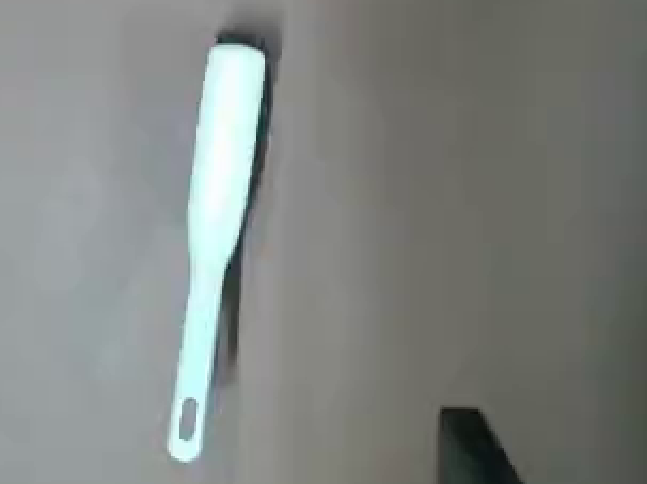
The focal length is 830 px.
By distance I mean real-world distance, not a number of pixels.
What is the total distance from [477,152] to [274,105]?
0.150 metres

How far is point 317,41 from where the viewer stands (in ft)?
1.901

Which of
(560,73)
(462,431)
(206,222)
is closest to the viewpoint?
(462,431)

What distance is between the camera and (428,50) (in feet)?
1.926

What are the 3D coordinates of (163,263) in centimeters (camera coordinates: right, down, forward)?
(-11.9, 1.5, 61.0)

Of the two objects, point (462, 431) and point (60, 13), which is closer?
point (462, 431)

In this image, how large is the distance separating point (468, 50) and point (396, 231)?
14.0cm

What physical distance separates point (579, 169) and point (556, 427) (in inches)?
7.80

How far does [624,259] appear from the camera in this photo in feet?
2.084

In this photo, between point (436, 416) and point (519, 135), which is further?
point (436, 416)

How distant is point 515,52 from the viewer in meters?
0.592

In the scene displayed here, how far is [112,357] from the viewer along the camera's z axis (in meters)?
0.624

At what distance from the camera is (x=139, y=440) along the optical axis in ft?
2.104

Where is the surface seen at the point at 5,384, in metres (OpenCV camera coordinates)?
(-0.242, 0.109, 0.623)

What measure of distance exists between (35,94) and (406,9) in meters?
0.272

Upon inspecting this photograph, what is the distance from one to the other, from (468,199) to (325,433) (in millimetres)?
208

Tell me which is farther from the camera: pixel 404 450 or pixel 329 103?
pixel 404 450

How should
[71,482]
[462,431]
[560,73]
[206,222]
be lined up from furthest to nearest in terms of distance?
1. [71,482]
2. [560,73]
3. [206,222]
4. [462,431]

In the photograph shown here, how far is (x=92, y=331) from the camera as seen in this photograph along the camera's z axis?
618mm

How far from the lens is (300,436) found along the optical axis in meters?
0.650

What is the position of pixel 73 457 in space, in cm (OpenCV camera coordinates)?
(-19.2, 16.5, 64.1)

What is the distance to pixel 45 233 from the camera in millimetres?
598

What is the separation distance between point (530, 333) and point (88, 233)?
0.336 metres
